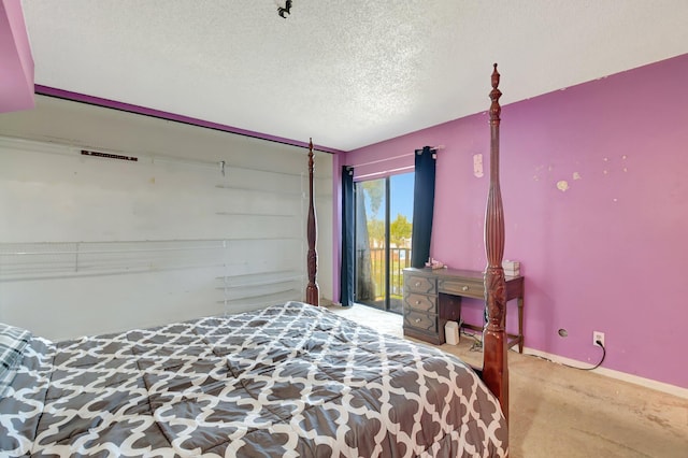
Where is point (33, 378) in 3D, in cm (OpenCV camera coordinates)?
(-126, 61, 127)

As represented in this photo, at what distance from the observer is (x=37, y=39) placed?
79.8 inches

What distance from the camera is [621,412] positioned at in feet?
6.64

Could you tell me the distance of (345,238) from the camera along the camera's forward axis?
4785 mm

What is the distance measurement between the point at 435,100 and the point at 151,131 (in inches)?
122

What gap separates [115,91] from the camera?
9.14ft

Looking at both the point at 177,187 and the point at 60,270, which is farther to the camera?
the point at 177,187

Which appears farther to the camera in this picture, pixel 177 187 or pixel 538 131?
pixel 177 187

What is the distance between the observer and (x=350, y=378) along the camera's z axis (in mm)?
1258

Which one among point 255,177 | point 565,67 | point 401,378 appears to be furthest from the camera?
point 255,177

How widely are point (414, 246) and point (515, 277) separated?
3.90ft

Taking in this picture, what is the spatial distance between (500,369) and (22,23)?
3.24 metres

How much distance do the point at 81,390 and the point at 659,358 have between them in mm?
3529

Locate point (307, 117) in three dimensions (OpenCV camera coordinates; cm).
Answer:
(-39, -121, 339)

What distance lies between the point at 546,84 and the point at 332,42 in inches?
73.8

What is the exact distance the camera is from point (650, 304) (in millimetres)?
2338

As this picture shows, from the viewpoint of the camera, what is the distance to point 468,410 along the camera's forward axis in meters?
1.33

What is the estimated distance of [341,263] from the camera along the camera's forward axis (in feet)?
15.8

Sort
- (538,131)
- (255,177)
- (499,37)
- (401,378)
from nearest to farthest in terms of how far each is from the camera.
(401,378)
(499,37)
(538,131)
(255,177)

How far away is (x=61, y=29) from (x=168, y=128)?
5.54 feet

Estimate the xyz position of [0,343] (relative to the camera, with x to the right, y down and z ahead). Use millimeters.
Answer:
(-1463, 488, 1330)

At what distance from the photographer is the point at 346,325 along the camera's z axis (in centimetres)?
198

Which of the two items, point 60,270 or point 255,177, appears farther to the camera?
point 255,177
